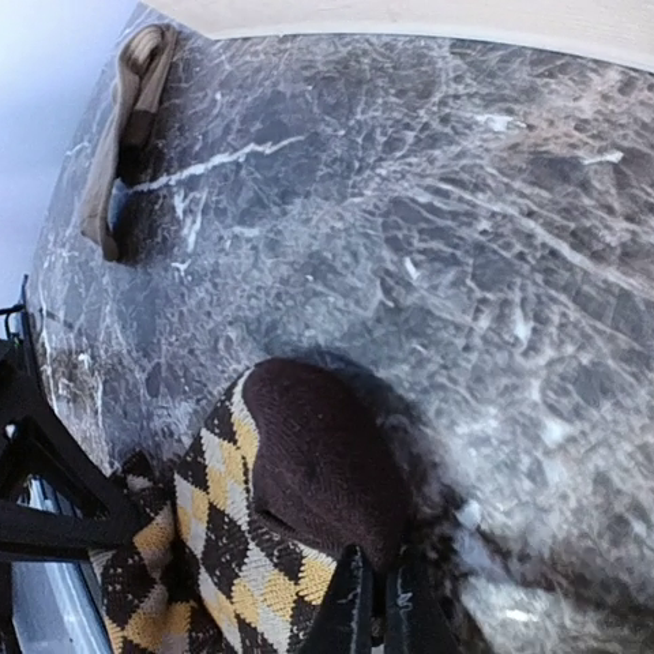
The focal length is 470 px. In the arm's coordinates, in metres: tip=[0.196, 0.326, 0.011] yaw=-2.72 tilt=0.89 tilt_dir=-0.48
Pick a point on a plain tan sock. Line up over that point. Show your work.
Plain tan sock: at (147, 55)
Where the gripper would land: (394, 559)
Gap right in the image ≈ -0.187 m
Gap up in the image ≈ 0.263 m
Image right, in the arm's axes = (cos(yaw), sin(yaw)) = (cos(-2.72), sin(-2.72)) = (-0.912, -0.409)
Image up, in the arm's axes = (-sin(yaw), cos(yaw)) = (0.409, -0.912)
Move = gap right * image right + gap up * image up = -0.187 * (-0.912, -0.409) + 0.263 * (0.409, -0.912) = (0.278, -0.163) m
New position = tip + move = (0.196, 0.326) + (0.278, -0.163) = (0.474, 0.163) m
Length of the move = sqrt(0.278^2 + (-0.163)^2) = 0.322 m
Lined up before the move (within 0.02 m)? 0.322 >= 0.02, so no
